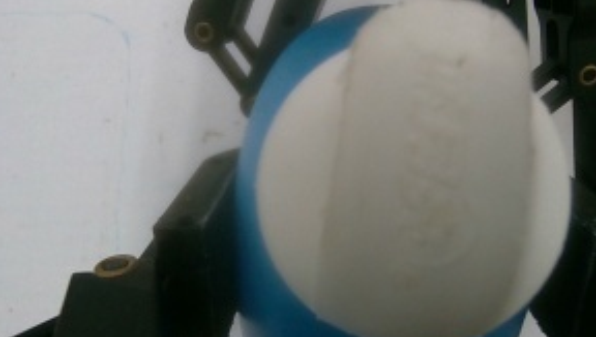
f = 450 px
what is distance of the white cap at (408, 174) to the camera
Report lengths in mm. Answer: around 57 mm
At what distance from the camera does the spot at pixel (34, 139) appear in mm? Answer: around 317 mm
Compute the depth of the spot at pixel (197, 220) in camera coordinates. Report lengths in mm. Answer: around 74 mm
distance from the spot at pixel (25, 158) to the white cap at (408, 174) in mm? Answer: around 327 mm
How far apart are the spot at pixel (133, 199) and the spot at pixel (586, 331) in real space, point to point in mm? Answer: around 281 mm
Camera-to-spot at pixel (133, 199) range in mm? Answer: around 306 mm
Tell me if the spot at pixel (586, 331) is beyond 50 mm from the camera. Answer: yes
